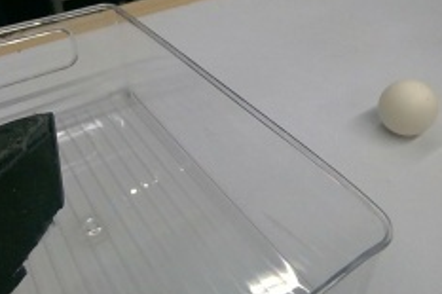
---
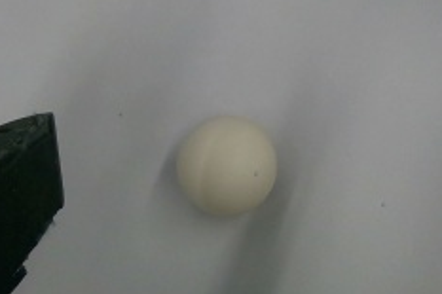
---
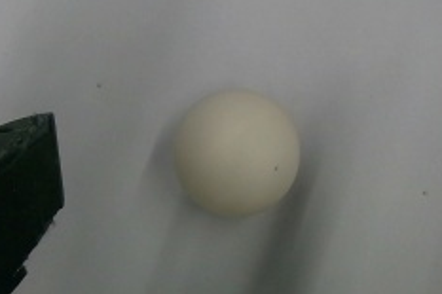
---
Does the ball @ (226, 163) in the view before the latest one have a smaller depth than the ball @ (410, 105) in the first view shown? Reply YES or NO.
YES.
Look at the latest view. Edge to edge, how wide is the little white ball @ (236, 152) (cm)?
~3.7 cm.
